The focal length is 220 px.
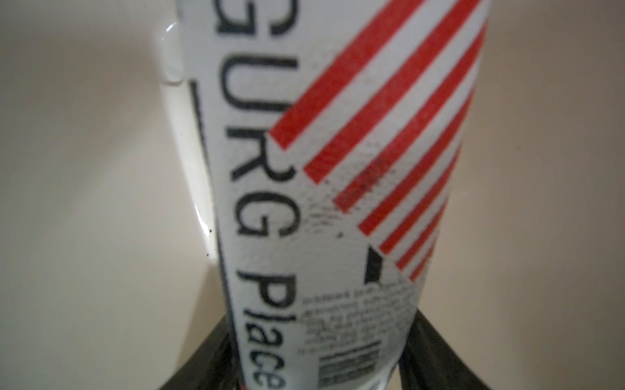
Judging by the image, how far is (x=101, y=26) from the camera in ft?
0.434

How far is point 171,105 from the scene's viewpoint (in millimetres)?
150

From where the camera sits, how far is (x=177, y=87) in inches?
5.68

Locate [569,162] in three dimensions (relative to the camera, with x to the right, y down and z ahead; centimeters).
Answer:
(16.0, -1.5, 13.9)

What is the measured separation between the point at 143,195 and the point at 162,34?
12.0cm

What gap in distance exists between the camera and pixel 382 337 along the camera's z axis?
6.6cm

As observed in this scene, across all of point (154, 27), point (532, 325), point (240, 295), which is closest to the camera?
point (240, 295)

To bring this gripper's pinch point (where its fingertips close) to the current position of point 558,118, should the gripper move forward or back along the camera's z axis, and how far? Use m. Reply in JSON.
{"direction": "forward", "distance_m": 0.033}

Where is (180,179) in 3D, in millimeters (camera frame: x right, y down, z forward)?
(-110, -6, 174)

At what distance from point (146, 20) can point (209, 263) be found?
7.16 inches

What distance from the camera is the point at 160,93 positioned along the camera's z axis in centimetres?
14.7

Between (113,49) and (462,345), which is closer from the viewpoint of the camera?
(113,49)

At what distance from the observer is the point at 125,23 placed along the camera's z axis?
13.0 cm

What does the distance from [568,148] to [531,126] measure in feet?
0.095

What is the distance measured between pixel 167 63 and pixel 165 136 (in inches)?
1.84

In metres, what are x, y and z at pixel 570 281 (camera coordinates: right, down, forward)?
(0.206, 0.072, 0.178)

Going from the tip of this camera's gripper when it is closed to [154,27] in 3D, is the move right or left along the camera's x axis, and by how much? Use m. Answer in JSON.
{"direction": "left", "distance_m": 0.098}

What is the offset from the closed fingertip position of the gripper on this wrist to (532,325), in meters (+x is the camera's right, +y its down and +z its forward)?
(0.200, 0.070, 0.108)

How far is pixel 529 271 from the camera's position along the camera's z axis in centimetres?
17.7

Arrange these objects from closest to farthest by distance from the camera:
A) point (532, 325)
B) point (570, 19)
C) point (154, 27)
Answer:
point (570, 19), point (154, 27), point (532, 325)

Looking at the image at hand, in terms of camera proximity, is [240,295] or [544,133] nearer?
[240,295]

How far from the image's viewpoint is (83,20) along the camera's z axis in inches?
5.18

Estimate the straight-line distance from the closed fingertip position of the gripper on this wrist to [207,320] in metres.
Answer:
0.213

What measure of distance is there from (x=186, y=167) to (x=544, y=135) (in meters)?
0.244

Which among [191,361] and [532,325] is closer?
[191,361]

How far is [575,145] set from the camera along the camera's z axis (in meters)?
0.134
